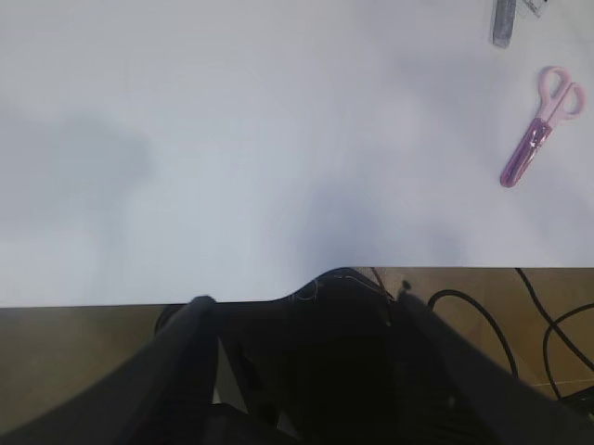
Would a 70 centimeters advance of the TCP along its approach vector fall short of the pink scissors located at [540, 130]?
no
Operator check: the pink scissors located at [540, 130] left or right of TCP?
right
